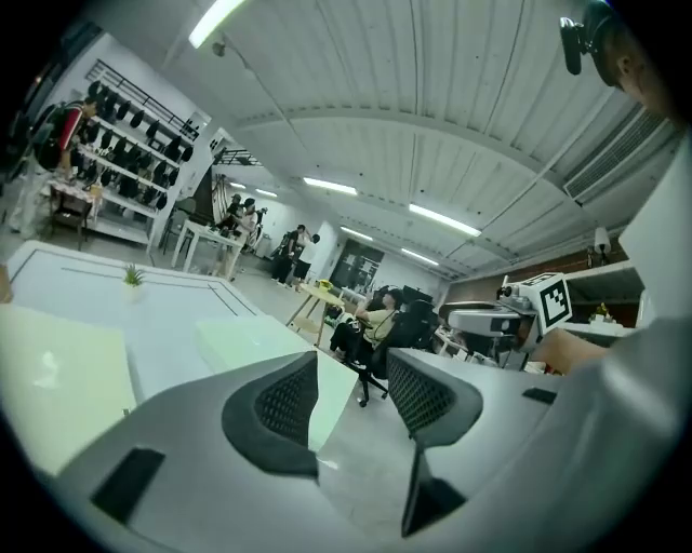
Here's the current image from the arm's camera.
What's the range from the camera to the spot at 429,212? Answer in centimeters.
234.8 centimeters
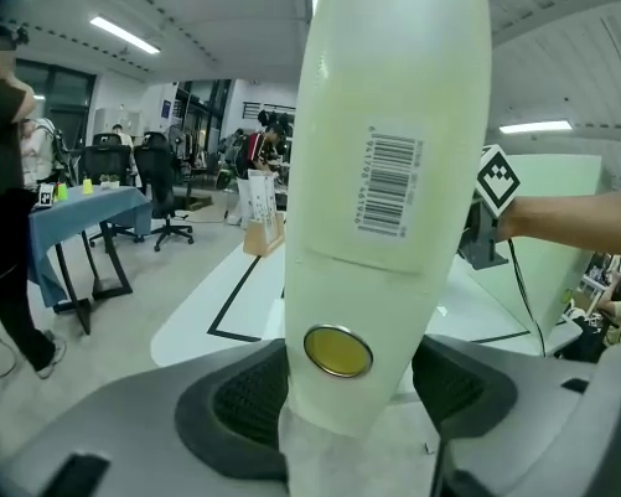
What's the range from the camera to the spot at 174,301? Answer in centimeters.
128.3 centimeters
